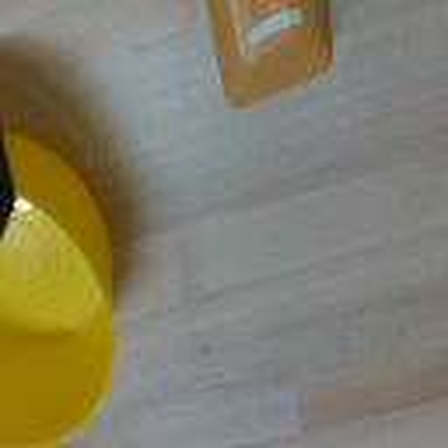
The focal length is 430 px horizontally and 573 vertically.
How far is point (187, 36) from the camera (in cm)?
18.7
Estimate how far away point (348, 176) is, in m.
0.22
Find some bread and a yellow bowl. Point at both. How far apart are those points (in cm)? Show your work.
Bread: pixel (267, 43), depth ≈ 16.6 cm
Yellow bowl: pixel (43, 299), depth ≈ 23.7 cm
Difference across the image ≈ 14.1 cm
Depth difference = 23.7 - 16.6 = 7.1 cm
Distance = √(difference across the image² + depth difference²) = √(14.1² + 7.1²) = 15.8 cm
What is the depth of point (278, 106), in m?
0.20
